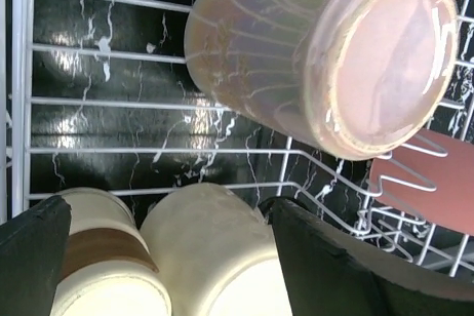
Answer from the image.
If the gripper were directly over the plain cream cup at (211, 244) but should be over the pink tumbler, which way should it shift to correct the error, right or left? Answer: right
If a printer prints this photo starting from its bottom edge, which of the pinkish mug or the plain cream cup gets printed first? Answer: the plain cream cup
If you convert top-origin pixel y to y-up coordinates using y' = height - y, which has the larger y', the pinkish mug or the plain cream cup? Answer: the pinkish mug
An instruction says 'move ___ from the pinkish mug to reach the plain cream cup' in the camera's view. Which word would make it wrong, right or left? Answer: right
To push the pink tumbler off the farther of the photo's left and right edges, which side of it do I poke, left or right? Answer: right
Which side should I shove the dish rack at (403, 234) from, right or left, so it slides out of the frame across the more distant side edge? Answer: right
